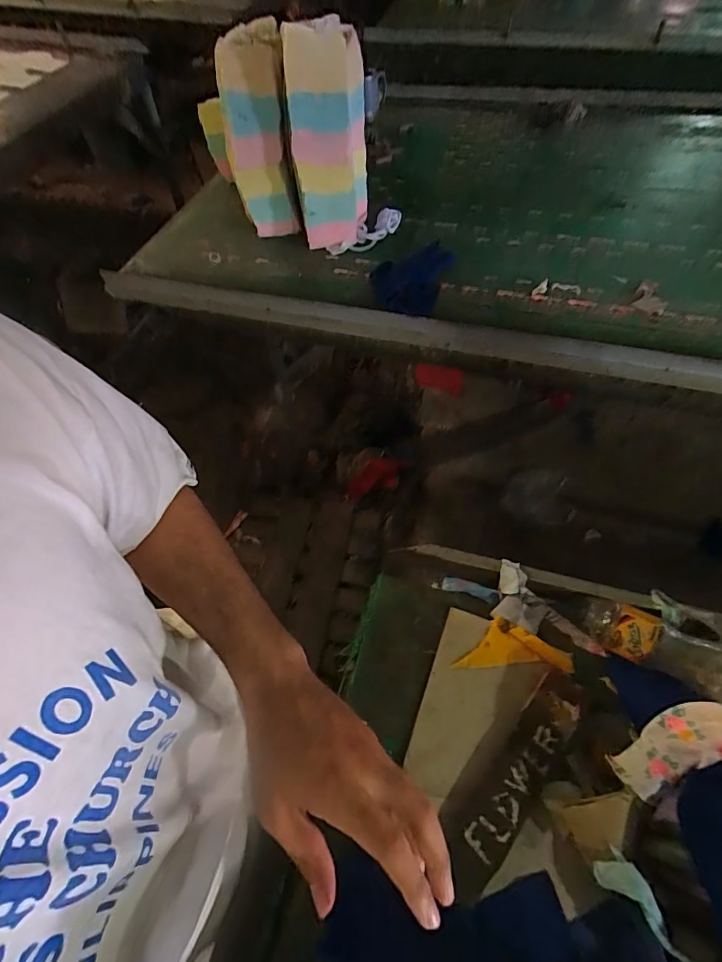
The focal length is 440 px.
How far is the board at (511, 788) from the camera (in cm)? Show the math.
Endpoints: (572, 678), (453, 875)
Real span ≈ 24.1 cm
Span in the image = sqrt((572 - 453)^2 + (875 - 678)^2) = 230 px
Depth = focal length * real span / span in the image = 440 * 24.1 / 230 = 46.1 cm
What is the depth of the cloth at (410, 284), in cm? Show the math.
Endpoints: (370, 272), (447, 272)
Real span ≈ 17.7 cm
Span in the image = 447 - 370 = 77 px
Depth = focal length * real span / span in the image = 440 * 17.7 / 77 = 101.1 cm
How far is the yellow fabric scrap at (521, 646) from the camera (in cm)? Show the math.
Endpoints: (453, 663), (574, 669)
Real span ≈ 14.6 cm
Span in the image = sqrt((574 - 453)^2 + (669 - 663)^2) = 121 px
Depth = focal length * real span / span in the image = 440 * 14.6 / 121 = 53.1 cm
